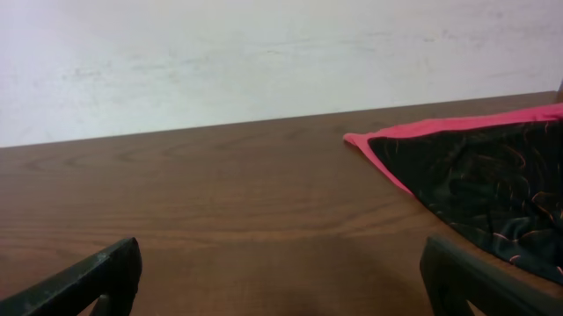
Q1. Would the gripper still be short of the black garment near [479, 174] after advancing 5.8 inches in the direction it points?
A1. yes

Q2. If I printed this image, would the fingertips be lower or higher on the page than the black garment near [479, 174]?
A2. lower

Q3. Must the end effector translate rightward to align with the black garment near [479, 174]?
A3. yes

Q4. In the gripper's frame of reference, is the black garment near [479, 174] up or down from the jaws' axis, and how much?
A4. 4.1 inches down

